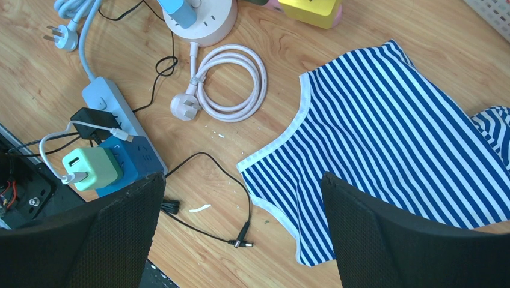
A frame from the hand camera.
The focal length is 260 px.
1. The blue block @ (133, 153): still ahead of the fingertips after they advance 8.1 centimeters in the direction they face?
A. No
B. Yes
B
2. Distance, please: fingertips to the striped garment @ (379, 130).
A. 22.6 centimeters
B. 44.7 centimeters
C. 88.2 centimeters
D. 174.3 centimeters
A
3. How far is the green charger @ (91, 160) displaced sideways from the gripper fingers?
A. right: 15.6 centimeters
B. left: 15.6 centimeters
B
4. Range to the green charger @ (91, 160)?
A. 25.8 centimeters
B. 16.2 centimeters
A
